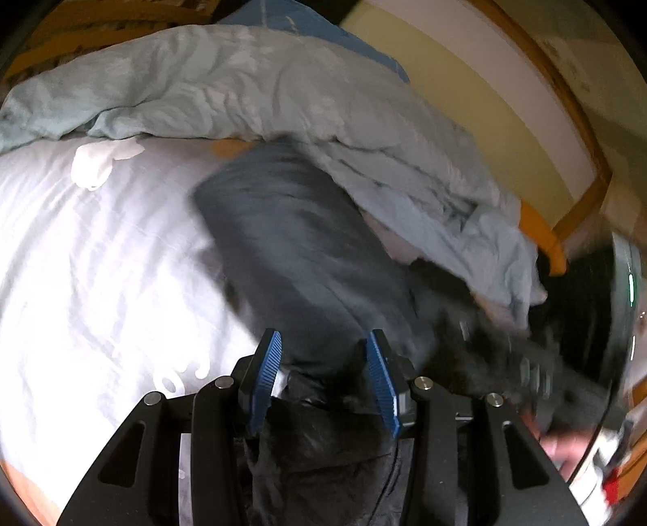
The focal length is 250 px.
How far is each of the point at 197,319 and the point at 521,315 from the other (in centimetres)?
78.8

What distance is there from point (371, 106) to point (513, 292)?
634 millimetres

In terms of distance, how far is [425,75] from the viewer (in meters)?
0.68

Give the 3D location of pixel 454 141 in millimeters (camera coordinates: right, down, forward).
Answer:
(411, -385, 642)

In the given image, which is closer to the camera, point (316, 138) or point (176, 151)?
point (176, 151)

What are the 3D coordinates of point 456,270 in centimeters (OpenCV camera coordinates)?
(29.1, 1.4, 49.0)

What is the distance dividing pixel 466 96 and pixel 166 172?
1018 millimetres

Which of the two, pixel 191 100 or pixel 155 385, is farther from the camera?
pixel 191 100

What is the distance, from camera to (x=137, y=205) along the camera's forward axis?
202 millimetres

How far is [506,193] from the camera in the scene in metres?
0.68

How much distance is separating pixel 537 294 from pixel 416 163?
0.60 meters

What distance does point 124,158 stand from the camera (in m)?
0.23

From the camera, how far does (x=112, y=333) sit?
12.5 centimetres

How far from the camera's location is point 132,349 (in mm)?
128

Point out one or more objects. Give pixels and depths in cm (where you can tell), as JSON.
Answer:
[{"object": "dark puffy jacket", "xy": [291, 251]}, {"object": "pale wall", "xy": [466, 80], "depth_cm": 64.6}, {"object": "crumpled light blue duvet", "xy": [242, 88], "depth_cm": 36.1}]

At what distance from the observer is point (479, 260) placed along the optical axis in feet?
1.65

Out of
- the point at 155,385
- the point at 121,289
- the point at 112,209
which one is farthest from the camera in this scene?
the point at 112,209

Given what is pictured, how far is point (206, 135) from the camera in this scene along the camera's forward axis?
0.34 meters
